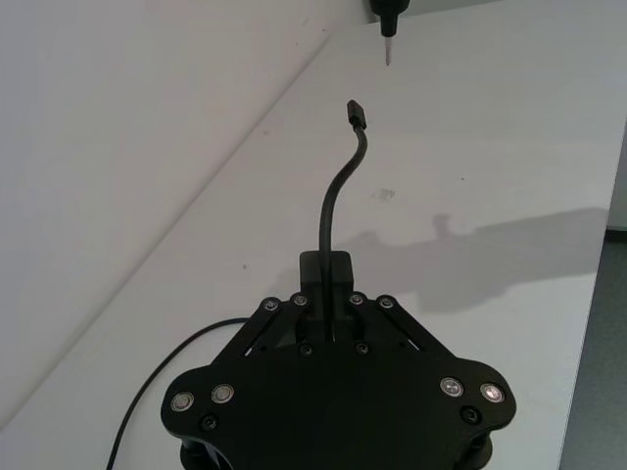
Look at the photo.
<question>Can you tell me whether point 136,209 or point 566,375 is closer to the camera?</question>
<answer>Point 566,375.</answer>
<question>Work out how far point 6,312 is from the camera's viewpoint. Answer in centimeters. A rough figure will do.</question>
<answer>39 centimetres.</answer>
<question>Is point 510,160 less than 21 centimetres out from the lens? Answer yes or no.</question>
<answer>No.</answer>
